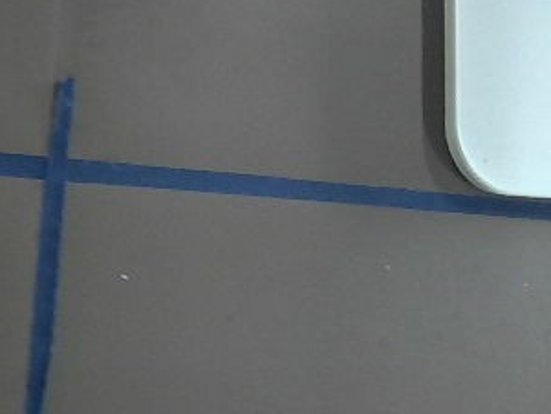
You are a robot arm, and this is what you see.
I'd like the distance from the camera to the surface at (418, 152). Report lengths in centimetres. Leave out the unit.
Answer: 44.3
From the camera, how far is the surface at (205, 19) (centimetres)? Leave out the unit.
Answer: 38.6
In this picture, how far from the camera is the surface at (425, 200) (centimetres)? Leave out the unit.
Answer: 44.4
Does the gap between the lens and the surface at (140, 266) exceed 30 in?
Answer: no
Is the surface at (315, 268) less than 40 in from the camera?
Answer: yes
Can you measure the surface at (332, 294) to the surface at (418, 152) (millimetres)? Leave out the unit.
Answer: 87
